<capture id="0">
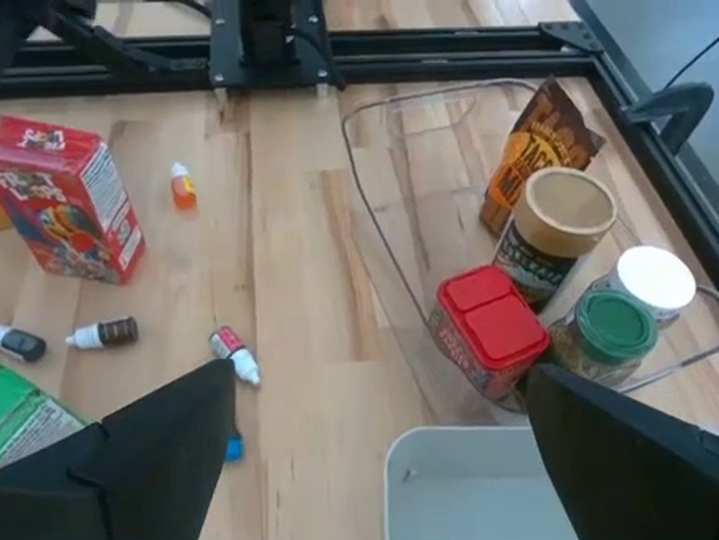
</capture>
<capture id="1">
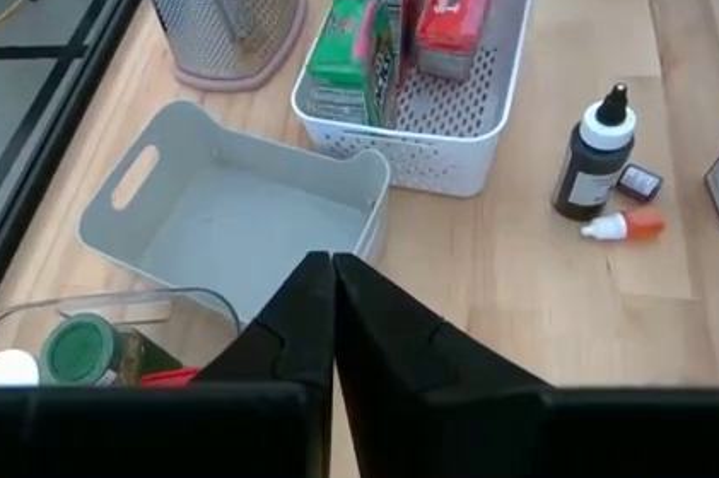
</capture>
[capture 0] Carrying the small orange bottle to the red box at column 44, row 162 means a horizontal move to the left in the frame.
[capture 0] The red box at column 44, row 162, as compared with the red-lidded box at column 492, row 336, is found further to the left in the image.
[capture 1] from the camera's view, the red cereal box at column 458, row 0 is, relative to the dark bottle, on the left.
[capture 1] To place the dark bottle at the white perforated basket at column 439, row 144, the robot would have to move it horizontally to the left in the image.
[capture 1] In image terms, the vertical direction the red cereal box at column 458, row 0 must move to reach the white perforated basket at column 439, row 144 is down.
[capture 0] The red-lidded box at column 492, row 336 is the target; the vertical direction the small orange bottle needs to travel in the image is down.
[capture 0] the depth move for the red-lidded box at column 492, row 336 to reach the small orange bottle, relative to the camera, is farther
